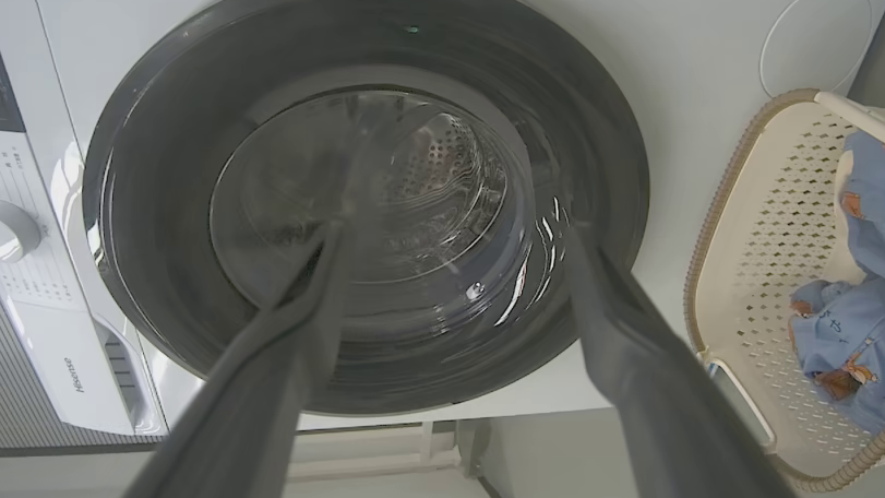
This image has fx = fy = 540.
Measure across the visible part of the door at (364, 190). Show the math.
Real span ~ 45.1 cm
Edge pixels: (94, 199), (648, 181)
Span in pixels = sqrt((648 - 94)**2 + (199 - 181)**2) = 554 px
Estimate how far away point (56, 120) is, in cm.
42.2
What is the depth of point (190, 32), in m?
0.35
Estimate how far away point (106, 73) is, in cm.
41.1
